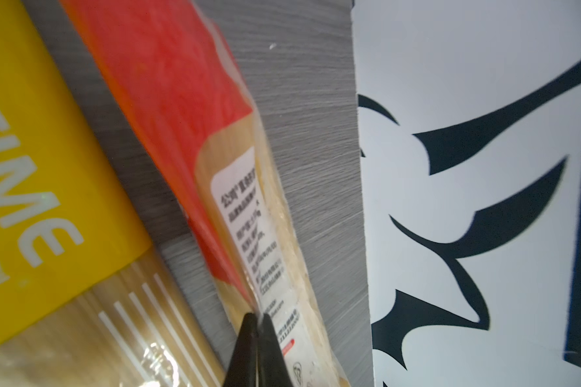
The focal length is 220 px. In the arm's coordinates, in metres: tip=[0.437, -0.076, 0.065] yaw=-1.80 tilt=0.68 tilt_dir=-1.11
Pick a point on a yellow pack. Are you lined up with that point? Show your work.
Yellow pack: at (13, 136)
Where the gripper would land if lowered vertically: (217, 281)
Offset right in the image ≈ -0.076 m
Offset up in the image ≈ 0.071 m
Image right, in the arm's axes = (cos(yaw), sin(yaw)) = (cos(-1.80), sin(-1.80)) = (-0.227, -0.974)
Image up, in the arm's axes = (-sin(yaw), cos(yaw)) = (0.974, -0.227)
Move = offset right * image right + offset up * image up = -0.076 * (-0.227, -0.974) + 0.071 * (0.974, -0.227) = (0.086, 0.058) m
New position = tip + move = (0.437, -0.076) + (0.086, 0.058) = (0.523, -0.018) m
Distance to move = sqrt(0.086^2 + 0.058^2) = 0.104 m
Lined up (within 0.02 m)? 0.104 >= 0.02, so no
